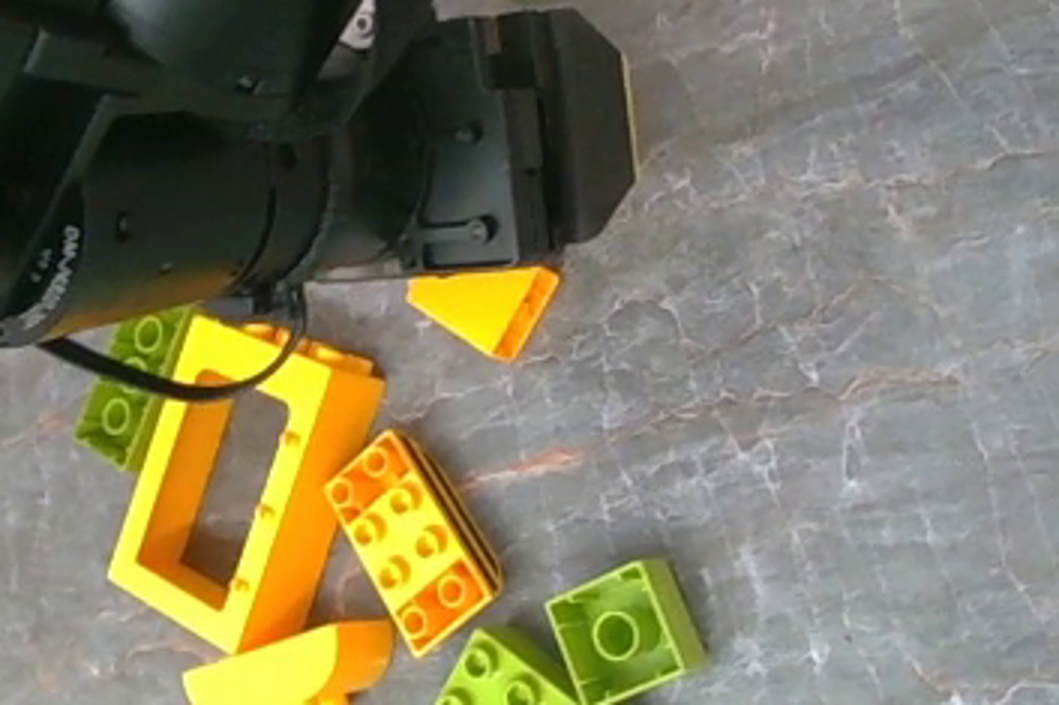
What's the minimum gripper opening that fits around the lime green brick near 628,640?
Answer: ~36mm
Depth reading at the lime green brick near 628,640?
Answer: ~325mm
